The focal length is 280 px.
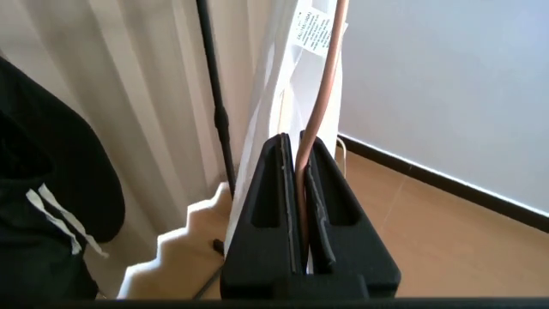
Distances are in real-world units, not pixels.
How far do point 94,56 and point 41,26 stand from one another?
0.125 m

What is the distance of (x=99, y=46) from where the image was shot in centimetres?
71.8

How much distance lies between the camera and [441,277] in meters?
1.168

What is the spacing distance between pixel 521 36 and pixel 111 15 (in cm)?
130.0

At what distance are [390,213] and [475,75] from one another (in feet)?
2.397

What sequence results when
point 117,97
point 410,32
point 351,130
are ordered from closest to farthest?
point 117,97, point 410,32, point 351,130

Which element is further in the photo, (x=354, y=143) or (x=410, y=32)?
(x=354, y=143)

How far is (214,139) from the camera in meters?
1.250

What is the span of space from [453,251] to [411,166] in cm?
46.6

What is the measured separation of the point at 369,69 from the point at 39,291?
1376mm

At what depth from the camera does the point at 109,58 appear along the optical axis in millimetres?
752

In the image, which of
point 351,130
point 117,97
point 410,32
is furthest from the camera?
point 351,130

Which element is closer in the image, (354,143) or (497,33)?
(497,33)

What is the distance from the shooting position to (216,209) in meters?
1.481

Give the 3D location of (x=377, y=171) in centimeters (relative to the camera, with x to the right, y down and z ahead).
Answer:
(62.2, 9.8, 162.5)

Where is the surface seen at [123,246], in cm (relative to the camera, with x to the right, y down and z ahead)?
(-60.1, 37.6, 111.4)

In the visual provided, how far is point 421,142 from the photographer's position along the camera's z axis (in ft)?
4.528

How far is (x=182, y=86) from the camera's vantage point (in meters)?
0.990

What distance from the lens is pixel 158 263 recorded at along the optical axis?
1259 millimetres

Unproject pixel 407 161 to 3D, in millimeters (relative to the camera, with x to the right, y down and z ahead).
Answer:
(747, 39, 1503)

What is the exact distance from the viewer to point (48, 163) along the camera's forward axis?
37.7 centimetres

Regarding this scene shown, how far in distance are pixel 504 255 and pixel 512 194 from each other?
0.939 ft

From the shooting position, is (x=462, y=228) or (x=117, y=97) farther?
(x=462, y=228)
